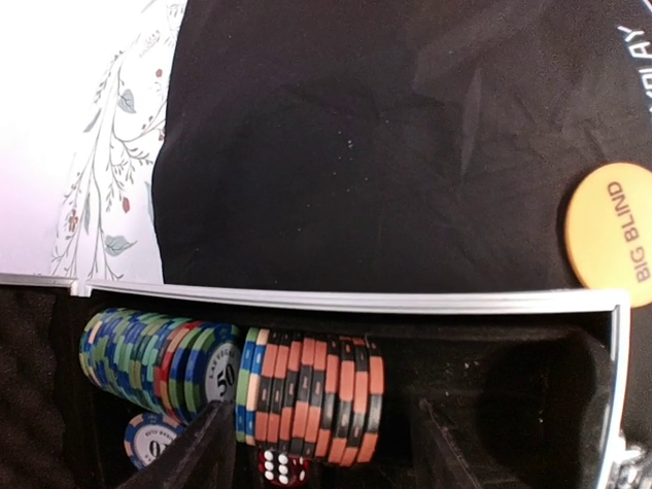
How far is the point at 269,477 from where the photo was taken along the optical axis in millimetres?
106

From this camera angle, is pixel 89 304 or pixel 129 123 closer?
pixel 89 304

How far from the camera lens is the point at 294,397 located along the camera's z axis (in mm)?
88

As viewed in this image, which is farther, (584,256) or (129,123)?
(129,123)

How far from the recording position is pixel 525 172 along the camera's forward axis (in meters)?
0.104

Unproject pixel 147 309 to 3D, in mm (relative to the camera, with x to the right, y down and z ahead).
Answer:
(-72, 27, 129)

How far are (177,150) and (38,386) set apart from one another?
5.51 inches

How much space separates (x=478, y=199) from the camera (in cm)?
10.9

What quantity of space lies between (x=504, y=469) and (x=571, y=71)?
0.465 ft

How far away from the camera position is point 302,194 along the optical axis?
134 mm

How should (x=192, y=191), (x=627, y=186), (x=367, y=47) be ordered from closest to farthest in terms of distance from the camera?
(x=627, y=186)
(x=367, y=47)
(x=192, y=191)

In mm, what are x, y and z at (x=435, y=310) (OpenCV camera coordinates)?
(27, 16, 82)

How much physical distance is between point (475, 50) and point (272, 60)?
9.2 cm

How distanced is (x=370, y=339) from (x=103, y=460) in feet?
0.481

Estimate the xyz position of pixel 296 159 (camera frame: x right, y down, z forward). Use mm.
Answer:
(-12, -34, 137)

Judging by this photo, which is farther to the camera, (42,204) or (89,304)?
(42,204)

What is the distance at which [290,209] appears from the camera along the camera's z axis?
13.6 centimetres

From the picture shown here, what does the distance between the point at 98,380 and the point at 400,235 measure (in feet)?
0.440

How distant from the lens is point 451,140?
0.375 feet

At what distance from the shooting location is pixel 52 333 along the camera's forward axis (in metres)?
0.129

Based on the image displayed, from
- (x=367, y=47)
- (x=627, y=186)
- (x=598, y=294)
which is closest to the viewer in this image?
(x=598, y=294)

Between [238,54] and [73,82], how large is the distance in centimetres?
15.6

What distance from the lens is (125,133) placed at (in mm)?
192
